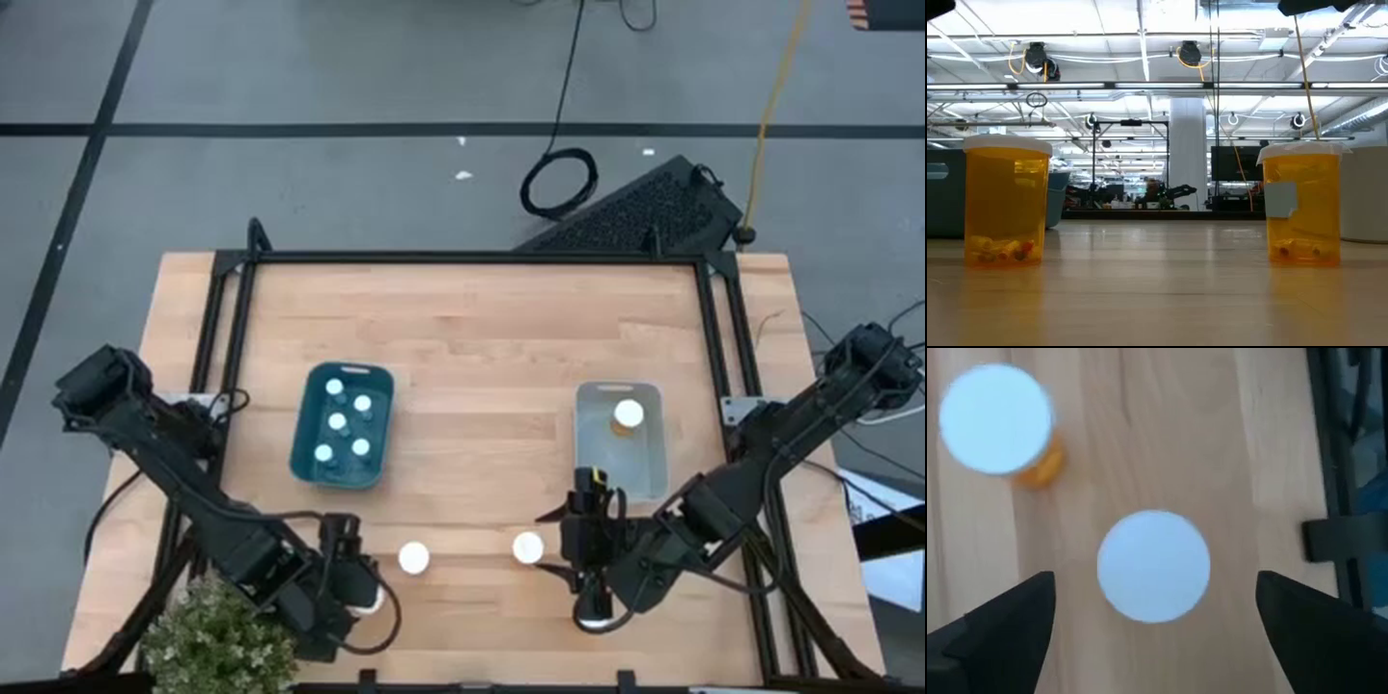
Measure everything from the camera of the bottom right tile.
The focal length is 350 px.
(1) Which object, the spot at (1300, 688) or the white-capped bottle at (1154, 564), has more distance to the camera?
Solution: white-capped bottle at (1154, 564)
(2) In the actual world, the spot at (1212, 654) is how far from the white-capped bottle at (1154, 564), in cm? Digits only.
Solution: 9.6
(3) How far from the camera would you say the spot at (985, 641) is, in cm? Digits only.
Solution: 6.2
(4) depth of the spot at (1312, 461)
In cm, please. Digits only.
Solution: 22.1
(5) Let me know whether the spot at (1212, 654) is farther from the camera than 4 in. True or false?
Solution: true
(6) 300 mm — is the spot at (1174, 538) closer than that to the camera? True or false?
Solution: true
